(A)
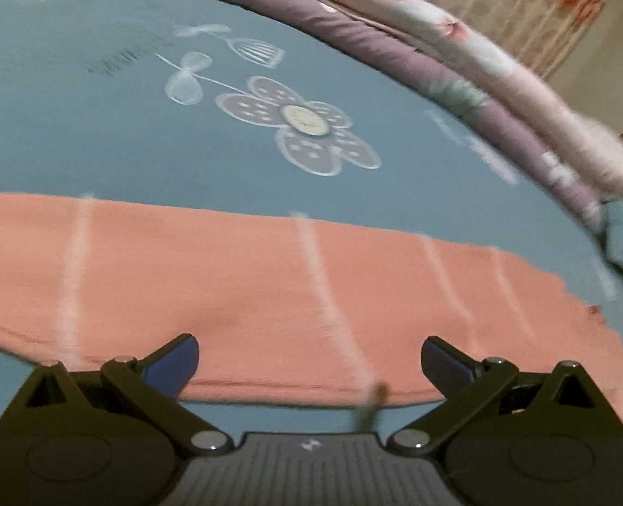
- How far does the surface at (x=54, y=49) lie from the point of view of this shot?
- ~249mm.
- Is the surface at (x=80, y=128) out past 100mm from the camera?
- Yes.
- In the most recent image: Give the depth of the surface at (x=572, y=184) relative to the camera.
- ~702mm.
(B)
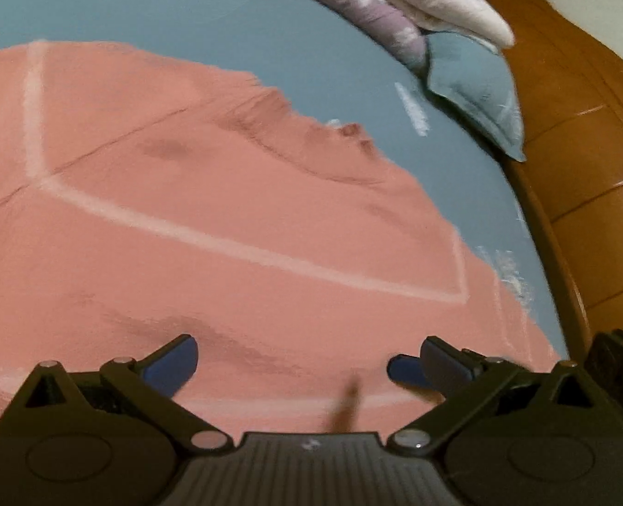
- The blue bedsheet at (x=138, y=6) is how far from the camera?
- ~250mm.
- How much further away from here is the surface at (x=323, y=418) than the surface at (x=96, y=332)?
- ~51mm.
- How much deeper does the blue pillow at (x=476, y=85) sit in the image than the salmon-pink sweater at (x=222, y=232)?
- ~509mm.
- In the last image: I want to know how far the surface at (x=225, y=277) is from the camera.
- ~177mm.
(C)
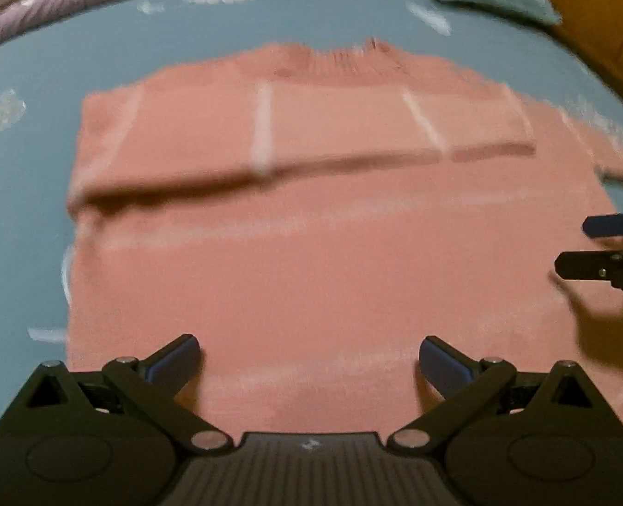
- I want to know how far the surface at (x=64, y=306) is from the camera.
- ~155mm.
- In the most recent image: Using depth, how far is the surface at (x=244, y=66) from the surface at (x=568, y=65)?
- ~758mm.
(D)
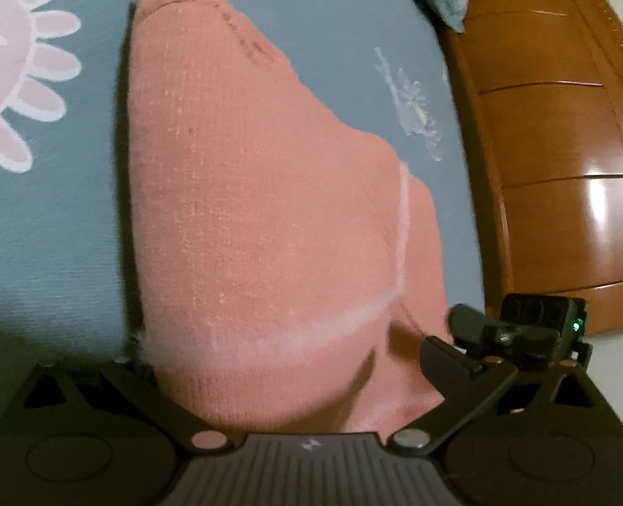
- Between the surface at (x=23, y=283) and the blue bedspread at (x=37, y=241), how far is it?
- ~16mm.
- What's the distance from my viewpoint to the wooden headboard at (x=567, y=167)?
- ~610mm.
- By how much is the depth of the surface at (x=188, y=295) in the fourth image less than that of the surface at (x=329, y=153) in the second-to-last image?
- 125mm.
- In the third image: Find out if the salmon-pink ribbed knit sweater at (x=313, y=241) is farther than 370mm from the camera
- No.
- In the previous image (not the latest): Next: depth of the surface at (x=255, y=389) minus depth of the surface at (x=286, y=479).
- ~95mm.
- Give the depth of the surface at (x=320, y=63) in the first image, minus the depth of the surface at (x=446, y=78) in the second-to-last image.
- 180mm.
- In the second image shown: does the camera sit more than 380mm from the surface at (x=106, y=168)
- No.
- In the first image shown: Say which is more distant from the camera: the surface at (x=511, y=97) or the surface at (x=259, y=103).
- The surface at (x=511, y=97).
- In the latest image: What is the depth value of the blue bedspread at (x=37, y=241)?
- ~93mm.
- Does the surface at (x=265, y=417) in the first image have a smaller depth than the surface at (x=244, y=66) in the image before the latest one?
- Yes.
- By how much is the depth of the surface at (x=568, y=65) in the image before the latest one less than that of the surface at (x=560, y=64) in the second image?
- 266mm.
